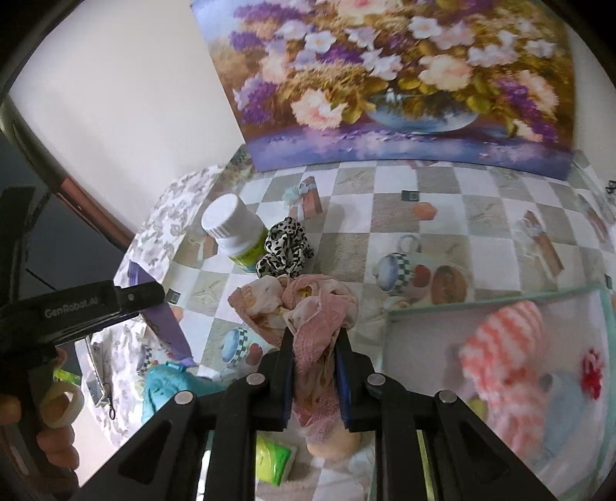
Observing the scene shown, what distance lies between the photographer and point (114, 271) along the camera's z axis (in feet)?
3.43

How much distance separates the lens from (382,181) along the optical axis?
0.31 m

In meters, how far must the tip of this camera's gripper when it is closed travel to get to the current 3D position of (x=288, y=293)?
0.03

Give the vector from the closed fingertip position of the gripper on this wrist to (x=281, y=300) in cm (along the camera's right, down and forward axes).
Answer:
(-1.9, -2.0, 0.5)

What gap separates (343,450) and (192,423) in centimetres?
16.9

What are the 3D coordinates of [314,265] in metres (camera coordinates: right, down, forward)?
(0.003, -0.007, 0.282)

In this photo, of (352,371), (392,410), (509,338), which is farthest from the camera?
(509,338)

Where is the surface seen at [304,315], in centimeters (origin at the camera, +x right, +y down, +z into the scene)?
(-0.4, 2.2, 11.8)

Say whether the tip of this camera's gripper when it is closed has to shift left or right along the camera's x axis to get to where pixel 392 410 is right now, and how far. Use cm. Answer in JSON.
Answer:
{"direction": "right", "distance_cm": 2.3}

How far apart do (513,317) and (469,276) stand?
3.19 inches

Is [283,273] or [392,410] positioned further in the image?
[283,273]

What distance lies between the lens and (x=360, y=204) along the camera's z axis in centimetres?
30.3

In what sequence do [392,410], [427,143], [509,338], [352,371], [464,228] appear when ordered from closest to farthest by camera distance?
1. [392,410]
2. [352,371]
3. [509,338]
4. [464,228]
5. [427,143]

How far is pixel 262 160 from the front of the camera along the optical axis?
402 millimetres

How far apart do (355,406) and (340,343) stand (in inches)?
1.43

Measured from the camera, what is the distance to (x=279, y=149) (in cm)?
37.6

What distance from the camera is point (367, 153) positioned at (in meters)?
0.34

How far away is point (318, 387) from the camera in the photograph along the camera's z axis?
0.10 metres

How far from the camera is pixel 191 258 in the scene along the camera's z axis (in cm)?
35.2

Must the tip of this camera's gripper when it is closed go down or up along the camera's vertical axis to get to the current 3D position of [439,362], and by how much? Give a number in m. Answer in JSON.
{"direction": "down", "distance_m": 0.046}

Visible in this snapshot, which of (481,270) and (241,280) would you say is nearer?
(481,270)

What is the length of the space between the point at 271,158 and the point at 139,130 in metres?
0.49

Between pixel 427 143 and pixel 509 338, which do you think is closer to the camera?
pixel 509 338

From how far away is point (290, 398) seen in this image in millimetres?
79

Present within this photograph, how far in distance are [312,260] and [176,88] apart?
513mm

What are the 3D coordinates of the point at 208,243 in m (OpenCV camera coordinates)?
(-0.170, -0.046, 0.363)

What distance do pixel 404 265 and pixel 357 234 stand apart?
0.07m
